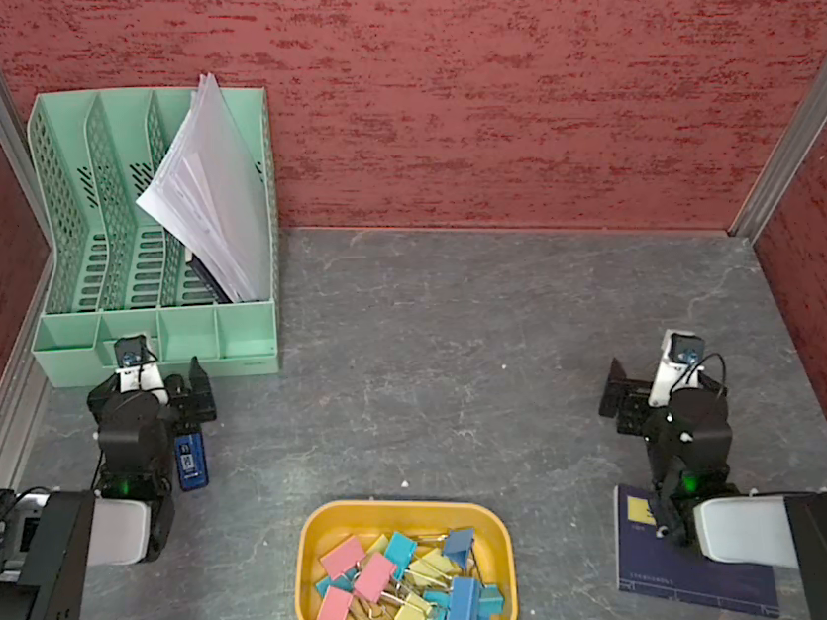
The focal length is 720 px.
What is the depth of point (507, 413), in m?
1.013
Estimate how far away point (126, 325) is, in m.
1.021
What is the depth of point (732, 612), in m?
0.846
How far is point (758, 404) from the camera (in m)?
1.031
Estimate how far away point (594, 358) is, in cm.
107.7
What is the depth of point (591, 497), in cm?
93.7
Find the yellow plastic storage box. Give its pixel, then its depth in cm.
(495, 523), 84.7 cm
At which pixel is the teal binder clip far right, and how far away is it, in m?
(398, 554), 0.842 m
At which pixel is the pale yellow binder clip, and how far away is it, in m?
(430, 569), 0.847 m
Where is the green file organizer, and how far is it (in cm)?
(117, 275), 111.1 cm
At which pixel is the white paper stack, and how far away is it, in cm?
(210, 188), 95.6 cm
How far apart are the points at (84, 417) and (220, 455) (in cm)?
20.6
